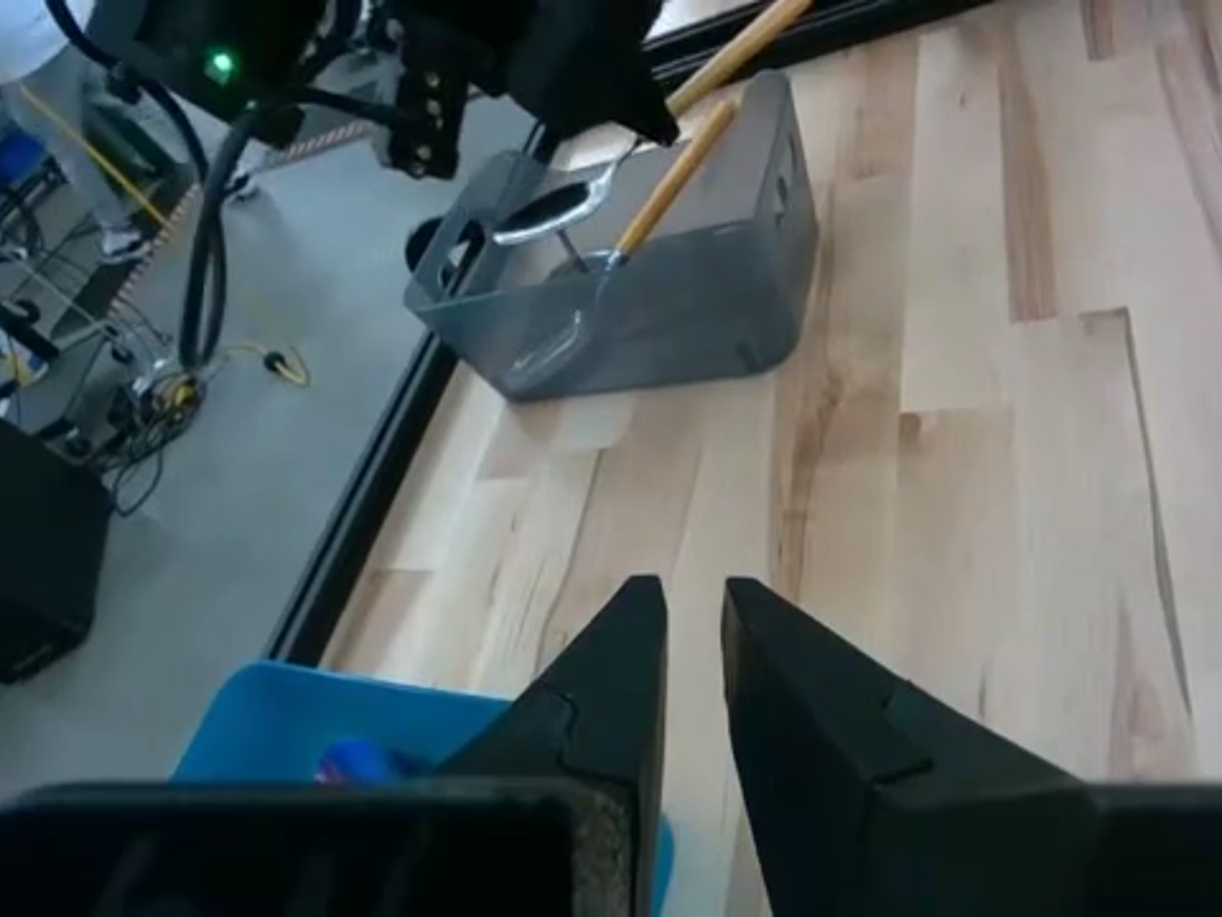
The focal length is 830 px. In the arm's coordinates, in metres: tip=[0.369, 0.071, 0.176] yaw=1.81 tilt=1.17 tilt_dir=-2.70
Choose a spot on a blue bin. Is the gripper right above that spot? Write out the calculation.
Blue bin: pixel (268, 727)
Going straight down, the gripper lands: below the picture
Offset right in the picture ≈ -0.229 m
Offset up in the picture ≈ 0.093 m
Picture right, in the arm's axes = (cos(yaw), sin(yaw)) = (cos(1.81), sin(1.81)) = (-0.237, 0.972)
Picture up, in the arm's axes = (-sin(yaw), cos(yaw)) = (-0.972, -0.237)
Move = offset right × picture right + offset up × picture up = -0.229 × (-0.237, 0.972) + 0.093 × (-0.972, -0.237) = (-0.036, -0.245) m
New position = tip + move = (0.369, 0.071) + (-0.036, -0.245) = (0.333, -0.174) m
Length of the move = √((-0.036)² + (-0.245)²) = 0.248 m
Lined up (within 0.02 m)? 0.248 ≥ 0.02, so no
